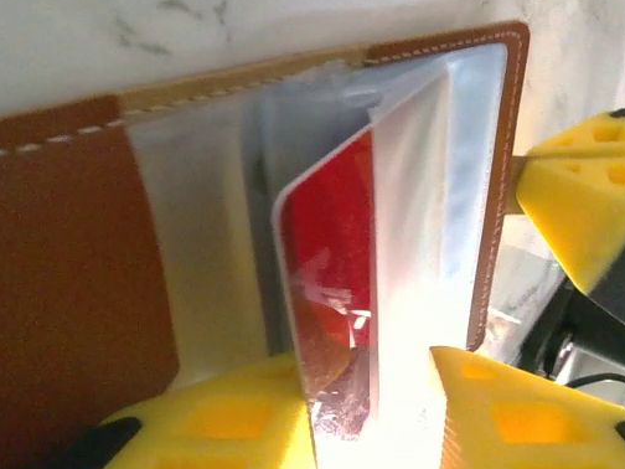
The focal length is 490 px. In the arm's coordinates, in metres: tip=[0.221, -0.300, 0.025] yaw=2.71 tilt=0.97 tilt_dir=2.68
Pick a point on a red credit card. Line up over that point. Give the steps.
Red credit card: at (331, 247)
Spot straight below the gripper: (347, 354)
Offset right in the picture ~ -0.004 m
Offset up in the picture ~ 0.029 m
Picture right, in the arm's axes = (cos(yaw), sin(yaw)) = (cos(2.71), sin(2.71)) = (-0.908, 0.418)
Picture up, in the arm's axes = (-sin(yaw), cos(yaw)) = (-0.418, -0.908)
Move = offset right * picture right + offset up * picture up = -0.004 * (-0.908, 0.418) + 0.029 * (-0.418, -0.908) = (-0.008, -0.028) m
Goal = tip + move = (0.221, -0.300) + (-0.008, -0.028) = (0.213, -0.328) m
Length of the move = sqrt((-0.008)**2 + (-0.028)**2) = 0.029 m
Already lined up (within 0.02 m)? 0.029 >= 0.02, so no
